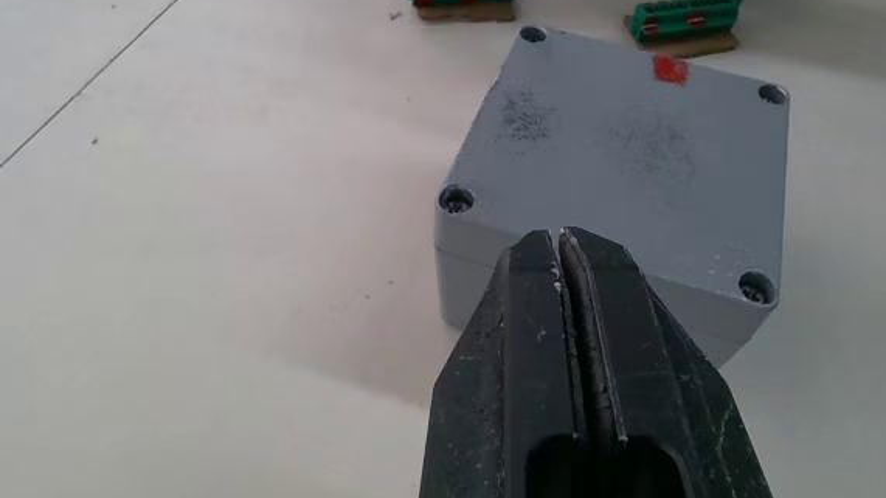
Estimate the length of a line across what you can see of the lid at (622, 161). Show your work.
Actual size ≈ 7.1 cm
Edges: (466, 139), (784, 184)
Apparent size = √((784 - 466)² + (184 - 139)²) = 321 px
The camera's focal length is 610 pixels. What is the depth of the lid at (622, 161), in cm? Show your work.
Distance = focal length × actual size / apparent size = 610 × 7.1 / 321 = 13.5 cm
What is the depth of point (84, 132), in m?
0.195
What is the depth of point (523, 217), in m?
0.124
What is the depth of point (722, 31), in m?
0.236
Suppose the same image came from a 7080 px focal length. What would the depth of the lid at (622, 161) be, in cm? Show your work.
Distance = focal length × actual size / apparent size = 7080 × 7.1 / 321 = 156.6 cm
